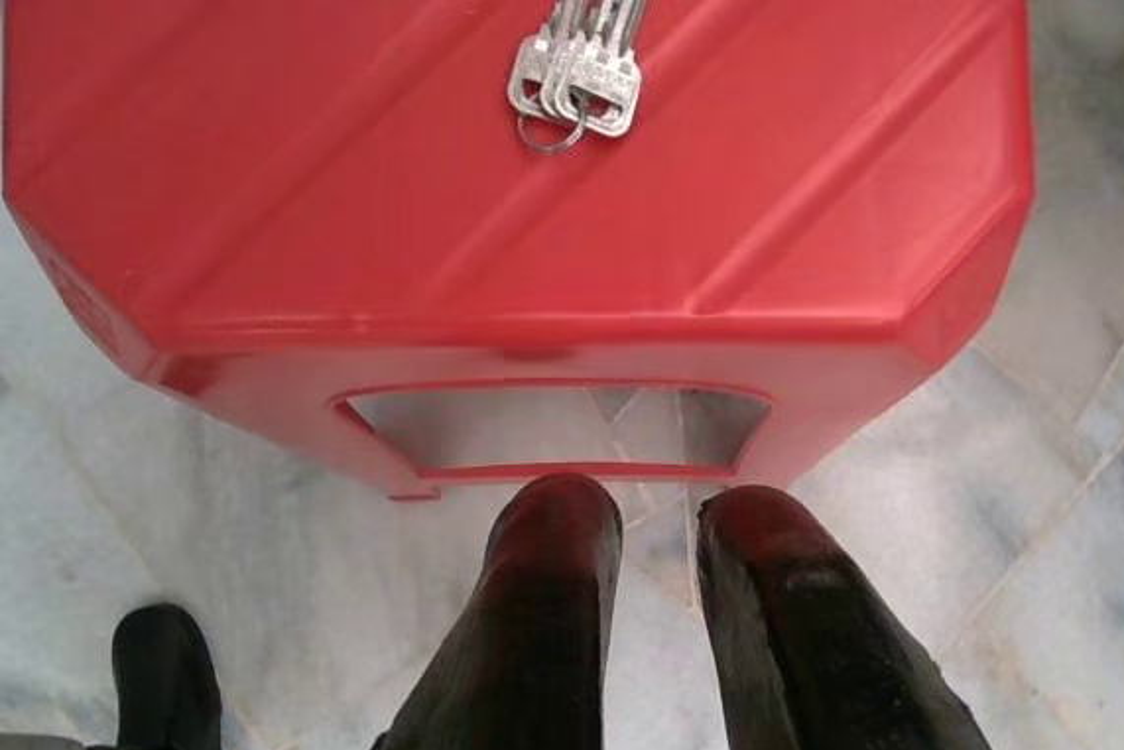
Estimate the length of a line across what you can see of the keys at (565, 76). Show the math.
Real size ≈ 3.2 cm
Edges: (510, 76), (640, 76)
Size in the image = 640 - 510 = 130 px
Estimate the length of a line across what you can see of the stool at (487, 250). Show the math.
Real size ≈ 25.0 cm
Edges: (32, 250), (1014, 250)
Size in the image = 1014 - 32 = 982 px
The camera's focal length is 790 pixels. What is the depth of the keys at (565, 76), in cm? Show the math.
Depth = focal length * real size / size in the image = 790 * 3.2 / 130 = 19.4 cm
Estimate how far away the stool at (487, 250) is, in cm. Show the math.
Depth = focal length * real size / size in the image = 790 * 25.0 / 982 = 20.1 cm
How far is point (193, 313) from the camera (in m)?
0.195
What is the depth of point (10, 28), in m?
0.197
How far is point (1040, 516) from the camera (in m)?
0.631
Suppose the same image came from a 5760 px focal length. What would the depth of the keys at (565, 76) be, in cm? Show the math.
Depth = focal length * real size / size in the image = 5760 * 3.2 / 130 = 141.8 cm
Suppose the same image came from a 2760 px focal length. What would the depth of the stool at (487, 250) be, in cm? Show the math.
Depth = focal length * real size / size in the image = 2760 * 25.0 / 982 = 70.3 cm
